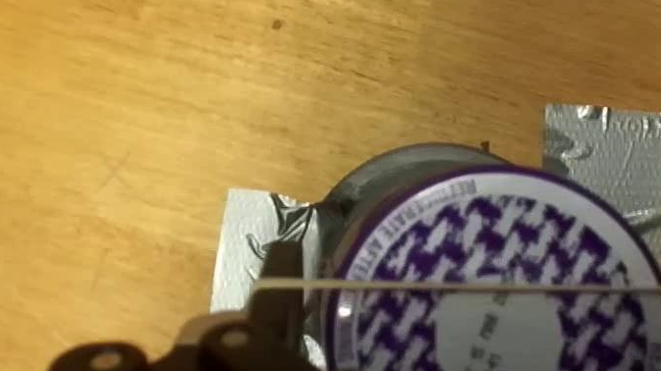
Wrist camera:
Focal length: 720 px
**Question:** What's the distance from my viewpoint to the lid at <500, 340>? In inches, please.
**Answer:** Approx. 5.3 inches.

**Question:** Is the spot at pixel <643, 216> further back in the scene than the spot at pixel <346, 314>? (Y/N)
**Answer:** Y.

**Question:** I'm trying to figure out if the spot at pixel <192, 39> or the spot at pixel <530, 306> is closer to the camera. Which?
**Answer:** The spot at pixel <530, 306>.

**Question:** Any idea how far the spot at pixel <192, 39> is from the lid at <500, 340>? In inches, please.
**Answer:** Approx. 7.3 inches.

**Question:** Tell me the distance from the viewpoint to the spot at pixel <55, 162>. In inches, please.
**Answer:** Approx. 10.9 inches.

**Question:** The spot at pixel <625, 1> closer than 18 inches to the lens? (Y/N)
**Answer:** Y.

